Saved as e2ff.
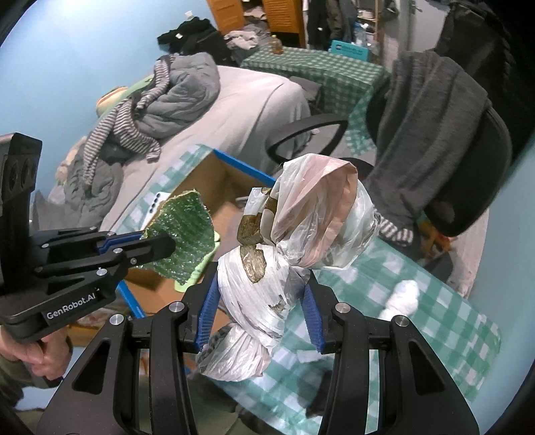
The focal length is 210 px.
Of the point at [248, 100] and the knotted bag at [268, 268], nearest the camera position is the knotted bag at [268, 268].
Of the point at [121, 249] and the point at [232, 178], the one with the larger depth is the point at [232, 178].
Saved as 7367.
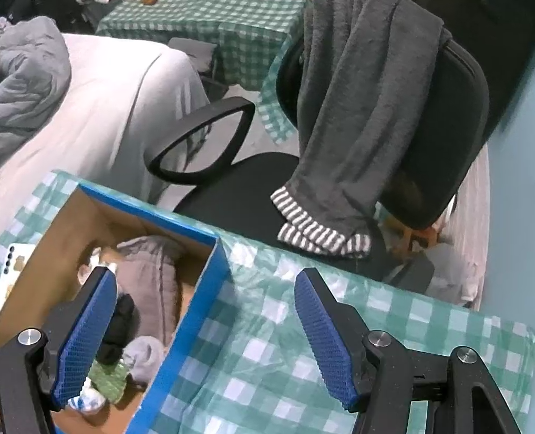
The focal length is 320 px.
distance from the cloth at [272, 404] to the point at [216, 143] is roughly 1261 mm
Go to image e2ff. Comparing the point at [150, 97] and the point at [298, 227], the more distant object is the point at [150, 97].
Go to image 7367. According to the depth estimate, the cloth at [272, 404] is 372 mm from the camera.
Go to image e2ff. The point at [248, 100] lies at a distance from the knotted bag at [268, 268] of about 1099 mm.
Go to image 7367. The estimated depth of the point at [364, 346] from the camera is 88 mm.
